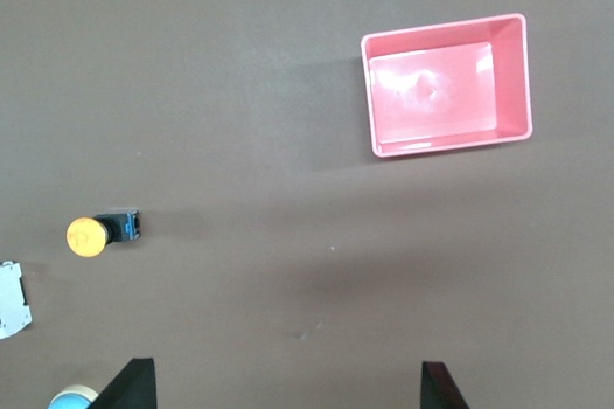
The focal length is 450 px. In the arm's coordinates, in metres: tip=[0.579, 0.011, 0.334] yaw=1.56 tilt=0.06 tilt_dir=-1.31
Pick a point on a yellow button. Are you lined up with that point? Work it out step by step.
Yellow button: at (84, 235)
Going straight down, the gripper lands at: (329, 221)
Offset right in the picture ≈ -0.231 m
Offset up in the picture ≈ 0.001 m
Picture right, in the arm's axes = (cos(yaw), sin(yaw)) = (cos(1.56), sin(1.56)) = (0.011, 1.000)
Picture up, in the arm's axes = (-sin(yaw), cos(yaw)) = (-1.000, 0.011)
Move = offset right * picture right + offset up * picture up = -0.231 * (0.011, 1.000) + 0.001 * (-1.000, 0.011) = (-0.004, -0.231) m
Target = tip + move = (0.579, 0.011) + (-0.004, -0.231) = (0.575, -0.220) m
Length of the move = sqrt((-0.004)^2 + (-0.231)^2) = 0.231 m
Lined up (within 0.02 m)? 0.231 >= 0.02, so no
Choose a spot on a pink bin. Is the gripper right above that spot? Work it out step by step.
Pink bin: at (448, 84)
Going straight down, the gripper lands at: (329, 221)
Offset right in the picture ≈ 0.126 m
Offset up in the picture ≈ 0.145 m
Picture right, in the arm's axes = (cos(yaw), sin(yaw)) = (cos(1.56), sin(1.56)) = (0.011, 1.000)
Picture up, in the arm's axes = (-sin(yaw), cos(yaw)) = (-1.000, 0.011)
Move = offset right * picture right + offset up * picture up = 0.126 * (0.011, 1.000) + 0.145 * (-1.000, 0.011) = (-0.144, 0.128) m
Target = tip + move = (0.579, 0.011) + (-0.144, 0.128) = (0.435, 0.139) m
Length of the move = sqrt((-0.144)^2 + 0.128^2) = 0.193 m
Lined up (within 0.02 m)? 0.193 >= 0.02, so no
